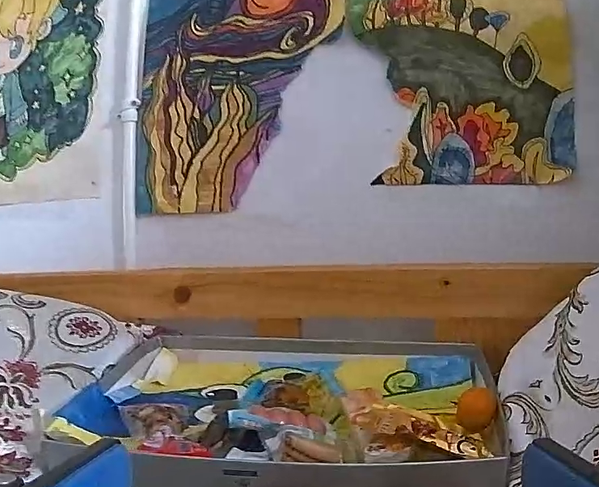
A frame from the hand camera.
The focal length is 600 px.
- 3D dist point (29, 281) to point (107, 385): 22.6 cm
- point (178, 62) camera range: 72.0 cm
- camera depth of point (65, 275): 67.8 cm
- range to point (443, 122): 66.8 cm
